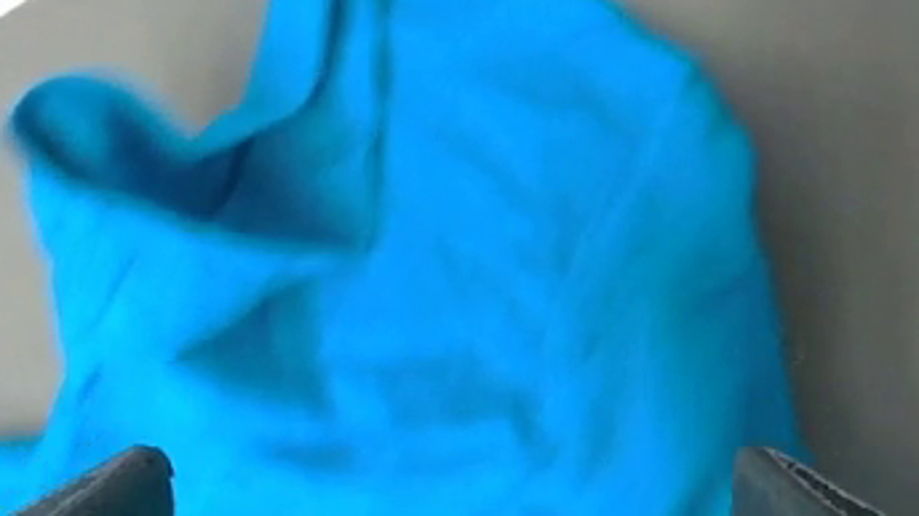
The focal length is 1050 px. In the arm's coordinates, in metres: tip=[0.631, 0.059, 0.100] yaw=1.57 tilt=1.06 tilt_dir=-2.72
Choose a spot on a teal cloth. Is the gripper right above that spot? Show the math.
Teal cloth: at (436, 319)
Where the gripper would land: (641, 446)
Error right in the image ~ -0.053 m
Error up in the image ~ 0.026 m
Image right, in the arm's axes = (cos(yaw), sin(yaw)) = (cos(1.57), sin(1.57)) = (0.001, 1.000)
Image up, in the arm's axes = (-sin(yaw), cos(yaw)) = (-1.000, 0.001)
Move = error right * image right + error up * image up = -0.053 * (0.001, 1.000) + 0.026 * (-1.000, 0.001) = (-0.026, -0.053) m
Target = tip + move = (0.631, 0.059) + (-0.026, -0.053) = (0.605, 0.006) m
Distance to move = sqrt((-0.026)**2 + (-0.053)**2) = 0.059 m
Lined up (within 0.02 m)? 0.059 >= 0.02, so no
